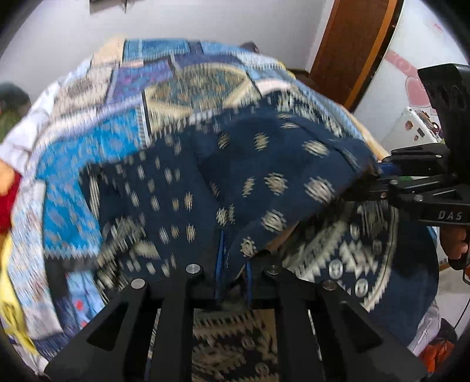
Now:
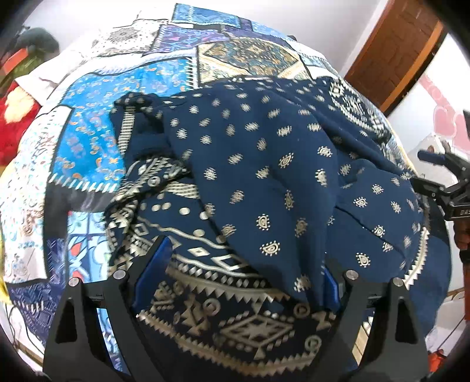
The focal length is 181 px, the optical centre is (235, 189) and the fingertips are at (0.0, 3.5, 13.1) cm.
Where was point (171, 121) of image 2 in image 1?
[125, 187]
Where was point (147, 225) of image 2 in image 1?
[128, 281]
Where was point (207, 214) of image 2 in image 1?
[170, 267]
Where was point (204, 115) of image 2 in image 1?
[150, 177]
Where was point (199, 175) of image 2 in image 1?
[154, 237]
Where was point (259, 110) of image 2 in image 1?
[194, 165]
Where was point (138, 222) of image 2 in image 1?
[120, 278]
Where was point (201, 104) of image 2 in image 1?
[146, 166]
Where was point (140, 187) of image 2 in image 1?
[114, 252]
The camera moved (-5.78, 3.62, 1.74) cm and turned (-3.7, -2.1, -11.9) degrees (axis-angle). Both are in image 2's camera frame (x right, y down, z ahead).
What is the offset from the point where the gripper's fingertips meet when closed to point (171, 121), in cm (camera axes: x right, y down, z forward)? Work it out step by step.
In image 1: (125, 187)
Lens distortion: too large to triangulate
Depth ~ 19.4 cm
Right of the camera ~ -7.5 cm
Down from the camera ~ -8.0 cm
From the fingertips = (right, down, depth) - fingertips = (-7.5, -8.0, 19.4) - (0.0, 3.5, 13.1) = (-7.5, -11.5, 6.3) cm
Between the fingers? no
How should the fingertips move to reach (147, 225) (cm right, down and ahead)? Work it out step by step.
In image 1: (128, 281)
Lens distortion: too large to triangulate
Depth ~ 17.2 cm
Right of the camera ~ -9.2 cm
Down from the camera ~ 3.9 cm
From the fingertips = (right, down, depth) - fingertips = (-9.2, 3.9, 17.2) - (0.0, 3.5, 13.1) = (-9.2, 0.4, 4.1) cm
Between the fingers? no
